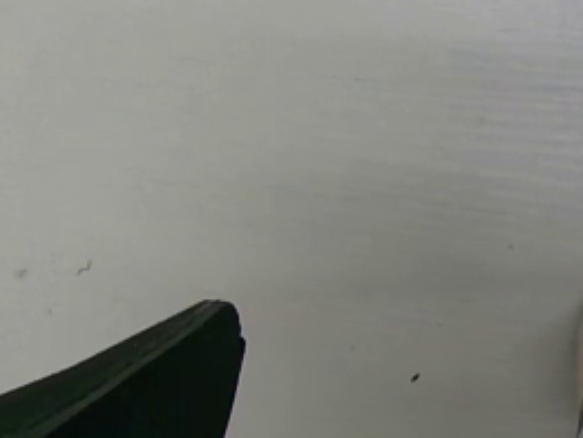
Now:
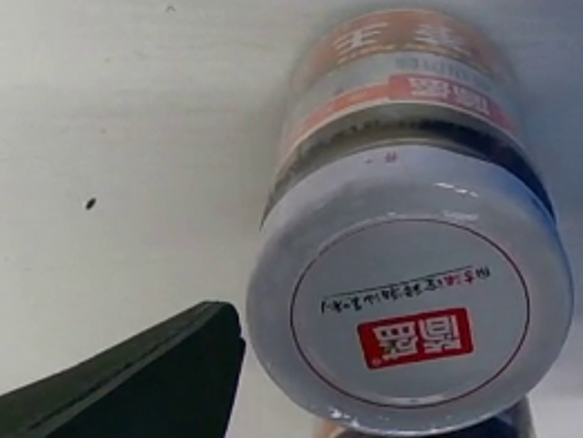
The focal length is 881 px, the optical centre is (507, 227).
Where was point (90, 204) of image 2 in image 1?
[415, 378]
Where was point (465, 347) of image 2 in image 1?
out of view
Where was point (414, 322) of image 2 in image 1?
out of view
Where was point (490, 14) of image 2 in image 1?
out of view
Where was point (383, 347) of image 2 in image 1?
out of view
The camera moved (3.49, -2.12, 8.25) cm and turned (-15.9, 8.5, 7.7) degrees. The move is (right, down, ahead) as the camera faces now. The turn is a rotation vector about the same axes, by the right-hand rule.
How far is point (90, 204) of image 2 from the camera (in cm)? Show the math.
Match in image 1: (415, 378)
Lens distortion: small
Corrected for the turn = (415, 378) rotated by (15.9, -8.5, -7.7) degrees = (286, 153)
Parallax in x = 286 - 90 = 196 px
Pixels from centre = 286 - 507 = -221 px
Depth = (focal length · move right - pixels from centre · move ahead) / parallax = (881 · 3.49 - (-221) · 8.25) / 196 = (3074.69 - (-1823.25)) / 196 = 4897.94 / 196 = 25.0 cm
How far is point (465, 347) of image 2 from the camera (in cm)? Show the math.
Match in image 1: out of view, so can't triangulate
Estimated depth ≈ 16.8 cm
